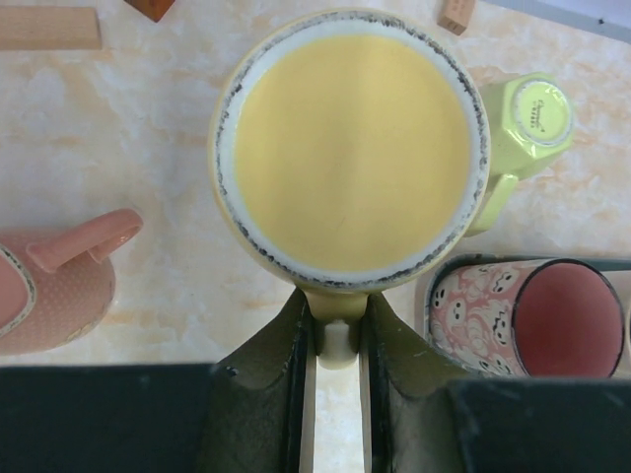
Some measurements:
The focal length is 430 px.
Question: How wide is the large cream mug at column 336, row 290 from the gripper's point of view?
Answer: About 0.058 metres.

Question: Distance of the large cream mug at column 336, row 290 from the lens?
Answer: About 0.092 metres.

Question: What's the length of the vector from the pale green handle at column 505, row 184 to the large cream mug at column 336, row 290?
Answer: About 0.257 metres.

